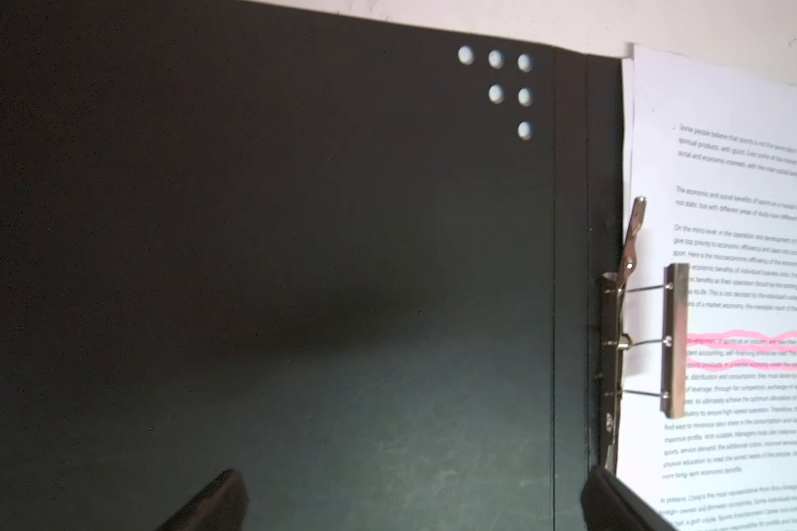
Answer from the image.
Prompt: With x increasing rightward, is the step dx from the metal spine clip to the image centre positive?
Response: no

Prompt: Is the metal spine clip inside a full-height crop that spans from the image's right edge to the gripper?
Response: yes

